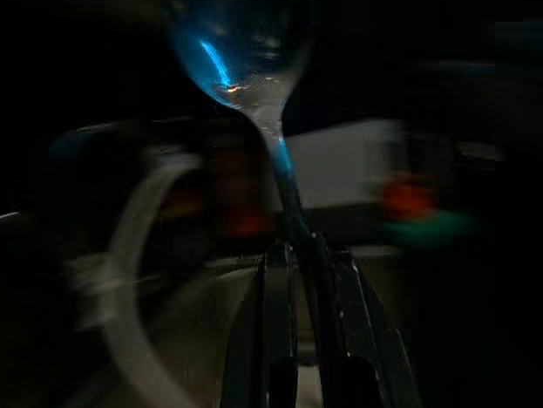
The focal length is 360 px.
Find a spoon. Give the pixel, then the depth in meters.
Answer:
(246, 56), 0.130 meters

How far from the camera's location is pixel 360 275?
0.285 ft

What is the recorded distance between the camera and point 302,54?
131mm

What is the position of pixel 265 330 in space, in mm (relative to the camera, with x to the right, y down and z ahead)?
(-1, 27, 74)

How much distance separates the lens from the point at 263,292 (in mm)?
84

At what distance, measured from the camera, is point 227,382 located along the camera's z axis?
6.7 centimetres

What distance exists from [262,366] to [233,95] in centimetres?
9.6

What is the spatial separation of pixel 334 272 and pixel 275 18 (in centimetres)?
9.4

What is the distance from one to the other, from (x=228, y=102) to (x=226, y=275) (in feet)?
1.957

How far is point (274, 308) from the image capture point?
0.257 ft

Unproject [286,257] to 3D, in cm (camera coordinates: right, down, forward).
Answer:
(0.4, 1.5, 9.7)

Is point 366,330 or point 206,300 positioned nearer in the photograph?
point 366,330

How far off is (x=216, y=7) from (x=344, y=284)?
105mm

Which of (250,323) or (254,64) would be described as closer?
(250,323)

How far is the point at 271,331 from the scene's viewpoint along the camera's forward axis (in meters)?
0.073

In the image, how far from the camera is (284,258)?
0.317 ft

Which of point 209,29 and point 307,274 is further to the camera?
point 209,29

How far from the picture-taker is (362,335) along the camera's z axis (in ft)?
0.234
